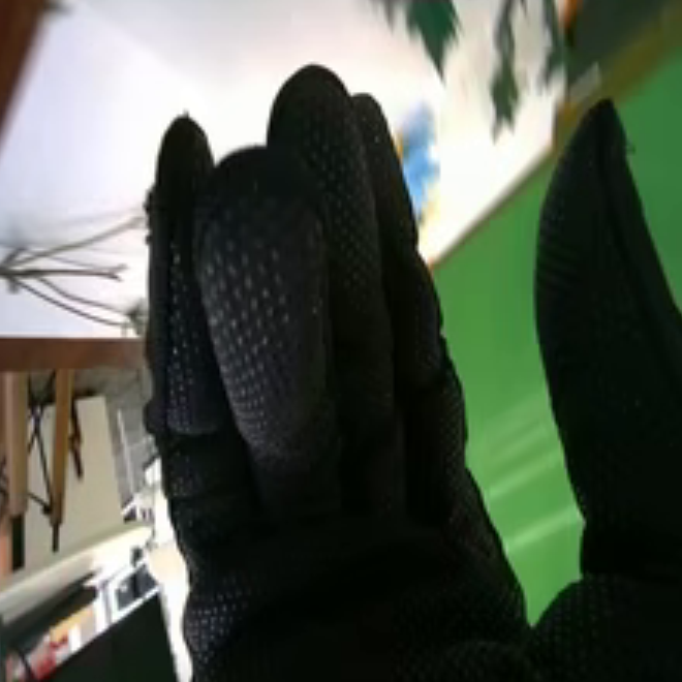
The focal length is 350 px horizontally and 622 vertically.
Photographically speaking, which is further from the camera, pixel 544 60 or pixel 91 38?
pixel 544 60

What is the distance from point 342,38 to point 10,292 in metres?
0.181

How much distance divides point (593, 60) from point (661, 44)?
0.410 feet

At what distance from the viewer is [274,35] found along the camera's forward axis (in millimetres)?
150

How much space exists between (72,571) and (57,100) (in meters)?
0.760

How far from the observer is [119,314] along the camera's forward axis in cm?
22.8

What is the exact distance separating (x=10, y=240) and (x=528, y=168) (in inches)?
17.84

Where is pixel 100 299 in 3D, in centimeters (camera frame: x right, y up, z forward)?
(-14.5, 1.4, 21.1)

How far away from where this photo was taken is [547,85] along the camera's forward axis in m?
0.291

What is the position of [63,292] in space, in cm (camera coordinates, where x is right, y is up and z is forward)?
(-15.4, 1.5, 19.4)

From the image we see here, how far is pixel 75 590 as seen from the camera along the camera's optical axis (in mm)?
802

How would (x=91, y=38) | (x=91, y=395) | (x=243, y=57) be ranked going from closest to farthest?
1. (x=91, y=38)
2. (x=243, y=57)
3. (x=91, y=395)

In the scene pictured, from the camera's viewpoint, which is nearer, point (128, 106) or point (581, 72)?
point (128, 106)

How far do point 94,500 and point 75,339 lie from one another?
2.183 meters

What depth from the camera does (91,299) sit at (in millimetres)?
207

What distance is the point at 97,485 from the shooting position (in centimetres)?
199.5

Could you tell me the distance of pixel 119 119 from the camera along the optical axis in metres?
0.143

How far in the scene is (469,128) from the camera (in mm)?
280

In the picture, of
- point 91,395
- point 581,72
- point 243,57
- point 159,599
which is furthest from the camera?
point 91,395

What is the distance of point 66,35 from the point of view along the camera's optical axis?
116mm

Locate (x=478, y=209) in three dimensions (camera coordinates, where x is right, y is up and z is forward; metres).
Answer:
(0.168, 0.090, 0.424)

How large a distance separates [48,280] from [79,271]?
0.045ft

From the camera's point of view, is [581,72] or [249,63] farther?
[581,72]
